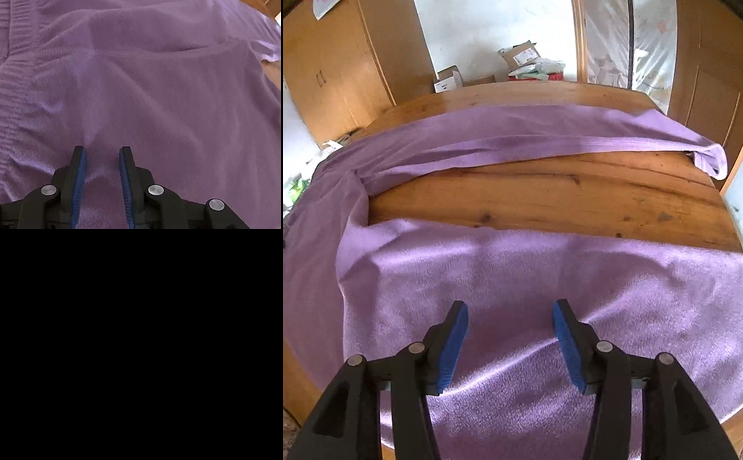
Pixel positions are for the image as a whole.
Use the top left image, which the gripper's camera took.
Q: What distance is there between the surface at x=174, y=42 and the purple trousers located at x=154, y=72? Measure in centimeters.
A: About 5.1 centimeters.
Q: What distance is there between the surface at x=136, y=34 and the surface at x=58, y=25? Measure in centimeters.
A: About 7.2 centimeters.
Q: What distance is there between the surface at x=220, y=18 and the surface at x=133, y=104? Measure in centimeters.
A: About 22.8 centimeters.
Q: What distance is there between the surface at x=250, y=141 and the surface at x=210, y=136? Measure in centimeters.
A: About 6.6 centimeters.
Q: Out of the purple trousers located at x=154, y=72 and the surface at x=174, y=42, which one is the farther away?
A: My answer is the surface at x=174, y=42.
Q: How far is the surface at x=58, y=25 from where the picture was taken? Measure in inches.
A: It's roughly 5.8 inches from the lens.
